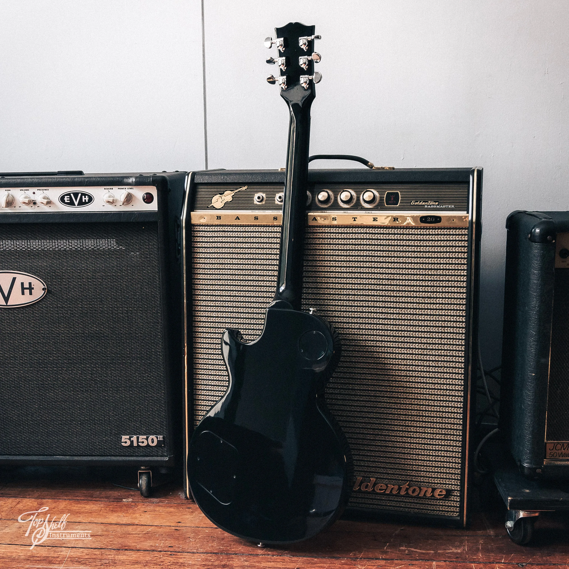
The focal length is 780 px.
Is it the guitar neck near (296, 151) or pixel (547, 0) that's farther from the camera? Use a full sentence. Between the guitar neck near (296, 151) and pixel (547, 0), the object deeper in the scene is pixel (547, 0).
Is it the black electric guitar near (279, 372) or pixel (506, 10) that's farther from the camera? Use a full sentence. Between the black electric guitar near (279, 372) and pixel (506, 10), the object deeper in the scene is pixel (506, 10).
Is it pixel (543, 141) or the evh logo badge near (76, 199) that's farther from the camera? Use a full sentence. Between pixel (543, 141) and the evh logo badge near (76, 199), the object deeper in the scene is pixel (543, 141).
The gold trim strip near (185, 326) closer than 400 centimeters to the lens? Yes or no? Yes
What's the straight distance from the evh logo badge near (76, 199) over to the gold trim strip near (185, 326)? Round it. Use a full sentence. Between the evh logo badge near (76, 199) and the gold trim strip near (185, 326), the distance is 35 centimeters.
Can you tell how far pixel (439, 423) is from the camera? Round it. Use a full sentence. In this image, the depth of pixel (439, 423) is roughly 154 centimeters.
